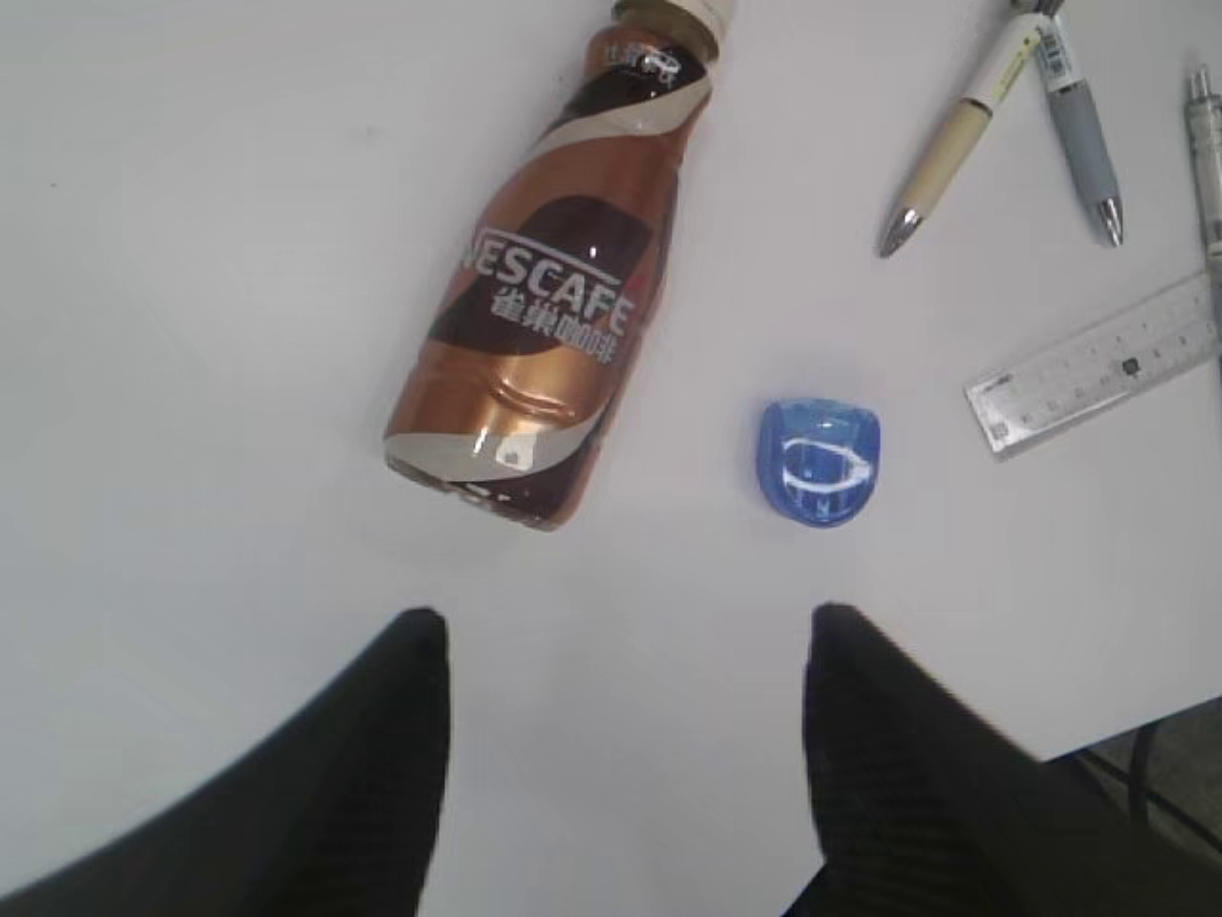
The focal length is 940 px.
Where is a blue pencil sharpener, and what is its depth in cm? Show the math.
Pixel: (821, 447)
Opposite edges: (810, 524), (826, 401)
Size in the image = √((826 − 810)² + (524 − 401)²) = 124 px
True size ≈ 3.9 cm
Depth = focal length × true size / size in the image = 940 × 3.9 / 124 = 29.6 cm
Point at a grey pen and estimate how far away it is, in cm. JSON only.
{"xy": [1072, 100], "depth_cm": 31.3}
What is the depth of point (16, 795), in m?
0.280
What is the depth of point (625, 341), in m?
0.253
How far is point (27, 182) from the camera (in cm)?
27.4
